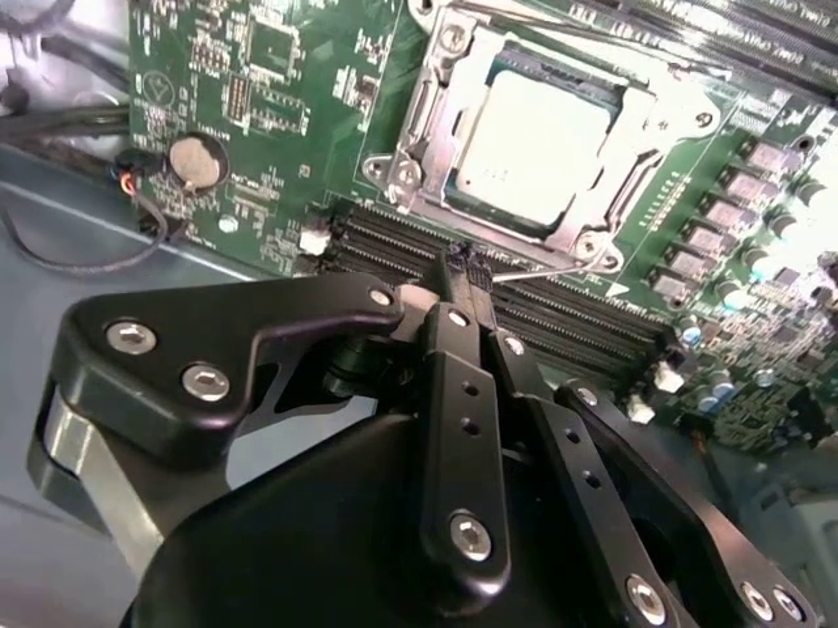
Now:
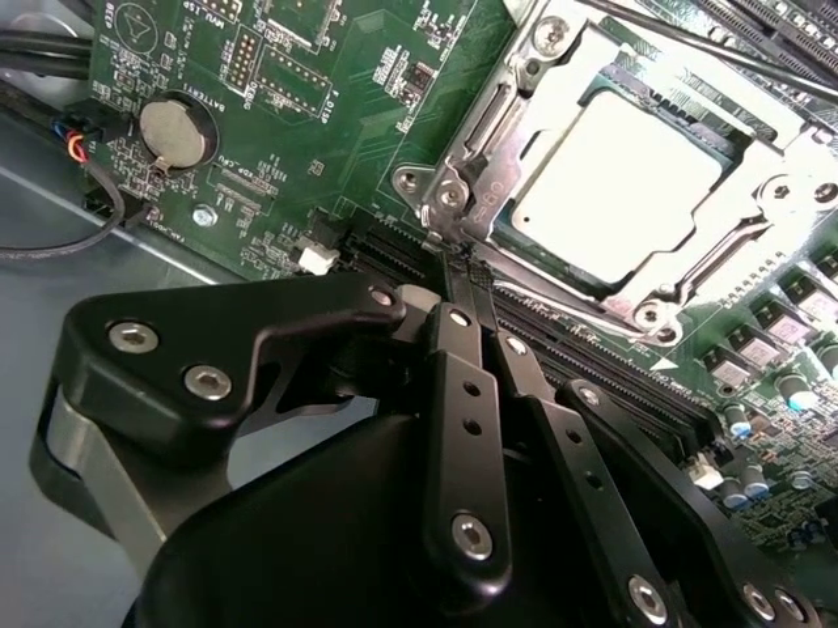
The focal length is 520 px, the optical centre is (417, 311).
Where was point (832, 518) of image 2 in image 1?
[803, 410]
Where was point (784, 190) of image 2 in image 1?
[665, 123]
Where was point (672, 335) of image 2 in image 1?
[615, 262]
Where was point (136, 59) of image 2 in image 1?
[162, 112]
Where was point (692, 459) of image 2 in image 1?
[654, 367]
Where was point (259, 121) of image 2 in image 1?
[256, 142]
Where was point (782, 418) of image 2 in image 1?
[731, 322]
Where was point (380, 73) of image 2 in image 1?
[337, 89]
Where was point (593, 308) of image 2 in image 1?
[542, 248]
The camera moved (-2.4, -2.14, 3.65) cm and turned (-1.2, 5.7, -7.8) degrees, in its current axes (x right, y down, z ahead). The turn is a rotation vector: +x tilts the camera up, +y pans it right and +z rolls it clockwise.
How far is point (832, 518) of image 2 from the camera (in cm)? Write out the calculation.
Same point in image 1: (803, 410)
Lens distortion: small
With the camera's turn undone = (803, 410) rotated by (1.2, -5.7, 7.8) degrees = (712, 437)
Shift in x = 712 - 832 = -120 px
Pixels from centre = 712 - 417 = 295 px
Depth = (focal length * move right - pixels from centre * move ahead) / shift = (520 * (-2.4) - 295 * 3.65) / (-120) = (-1248 - 1076.75) / (-120) = -2324.75 / (-120) = 19.4 cm
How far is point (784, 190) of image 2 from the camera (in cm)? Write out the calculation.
Same point in image 1: (665, 123)
Lens distortion: small
With the camera's turn undone = (665, 123) rotated by (1.2, -5.7, 7.8) degrees = (628, 150)
Shift in x = 628 - 784 = -156 px
Pixels from centre = 628 - 417 = 211 px
Depth = (focal length * move right - pixels from centre * move ahead) / shift = (520 * (-2.4) - 211 * 3.65) / (-156) = (-1248 - 770.15) / (-156) = -2018.15 / (-156) = 12.9 cm
